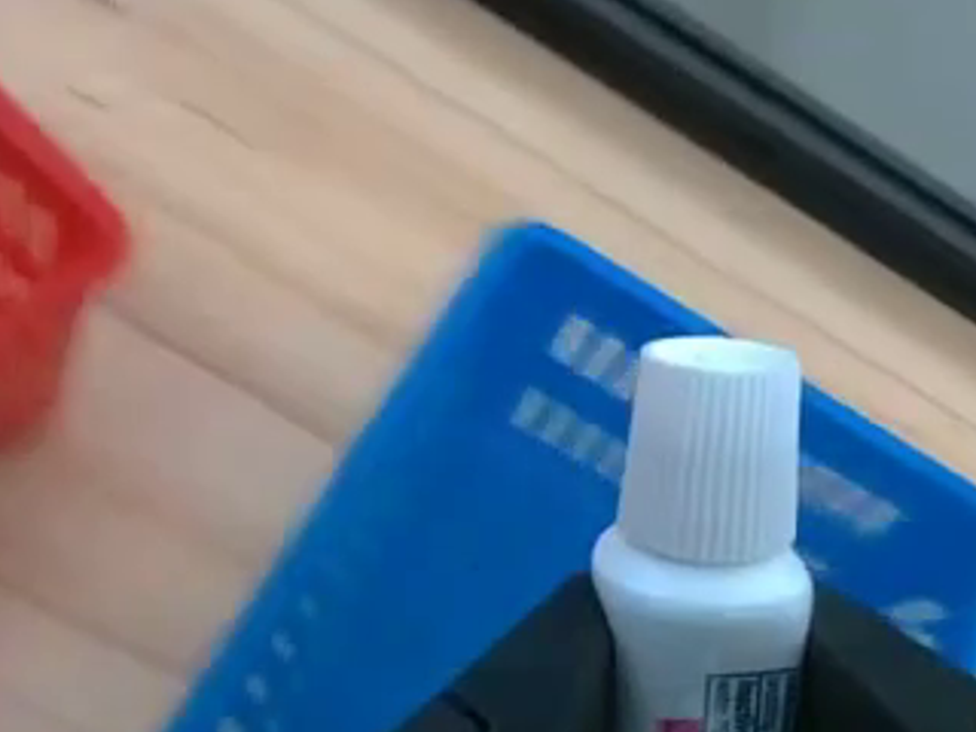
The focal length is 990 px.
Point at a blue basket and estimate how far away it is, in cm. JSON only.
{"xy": [465, 507], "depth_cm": 21.1}
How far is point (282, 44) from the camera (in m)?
0.25
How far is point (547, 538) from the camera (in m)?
0.21
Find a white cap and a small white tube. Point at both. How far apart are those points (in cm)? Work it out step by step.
White cap: pixel (718, 401), depth ≈ 9.0 cm
Small white tube: pixel (696, 568), depth ≈ 8.8 cm
Gap across the image ≈ 1.5 cm
Depth gap = 9.0 − 8.8 = 0.2 cm
Distance = √(gap across the image² + depth gap²) = √(1.5² + 0.2²) = 1.5 cm
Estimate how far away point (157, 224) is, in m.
0.22
